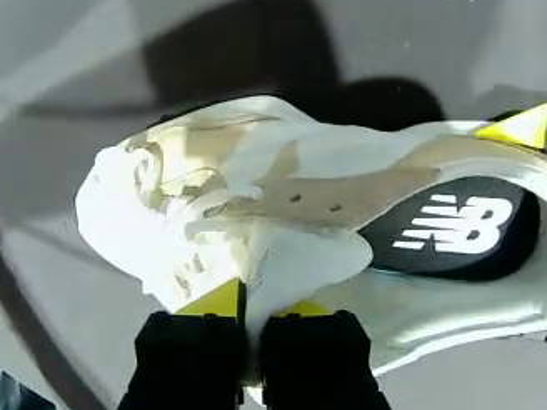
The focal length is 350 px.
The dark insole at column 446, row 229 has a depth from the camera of 15.8 cm.
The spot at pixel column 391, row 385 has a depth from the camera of 24.5 cm.
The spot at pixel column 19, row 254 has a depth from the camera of 31.6 cm.
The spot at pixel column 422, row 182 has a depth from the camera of 11.2 cm.
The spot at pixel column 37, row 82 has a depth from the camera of 24.6 cm.
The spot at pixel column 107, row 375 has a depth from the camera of 33.1 cm.
